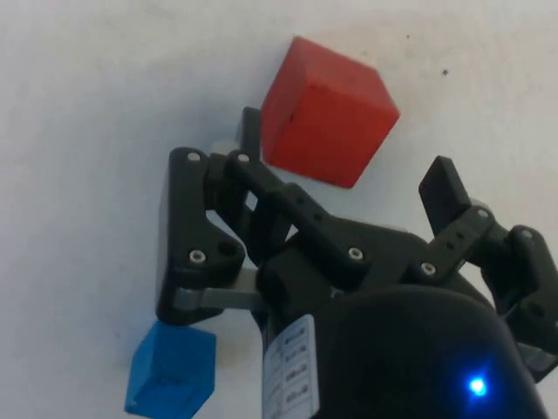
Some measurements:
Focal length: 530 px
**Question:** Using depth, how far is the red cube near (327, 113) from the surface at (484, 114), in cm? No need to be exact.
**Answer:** approx 12 cm

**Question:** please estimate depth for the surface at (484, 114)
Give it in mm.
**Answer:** Around 311 mm.

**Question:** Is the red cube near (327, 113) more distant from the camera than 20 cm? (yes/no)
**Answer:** yes

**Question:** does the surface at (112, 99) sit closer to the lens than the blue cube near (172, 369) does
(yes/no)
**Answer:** yes

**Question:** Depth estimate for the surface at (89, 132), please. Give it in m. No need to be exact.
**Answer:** Its depth is about 0.30 m.

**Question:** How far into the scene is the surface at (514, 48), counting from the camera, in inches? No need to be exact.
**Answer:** 11 in, roughly.

